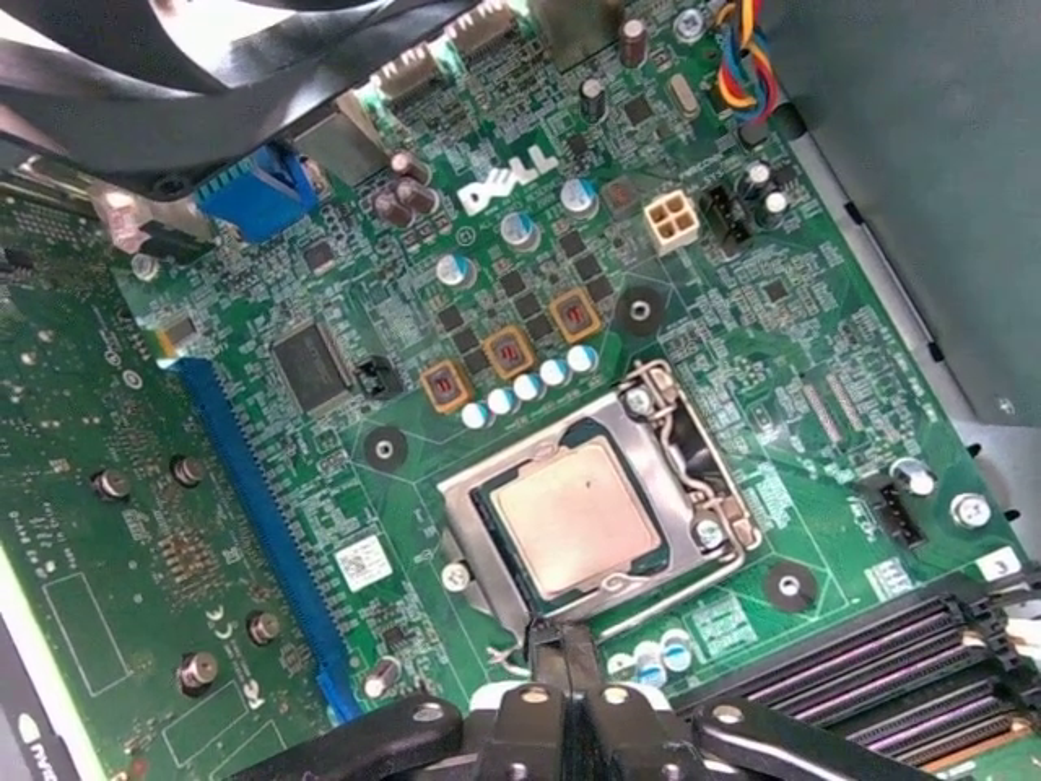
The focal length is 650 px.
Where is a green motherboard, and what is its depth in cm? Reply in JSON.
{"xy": [331, 326], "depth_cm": 17.5}
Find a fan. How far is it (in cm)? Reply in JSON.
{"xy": [150, 93], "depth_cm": 10.8}
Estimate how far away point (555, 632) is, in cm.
14.0
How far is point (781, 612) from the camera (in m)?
0.155
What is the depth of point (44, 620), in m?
0.107
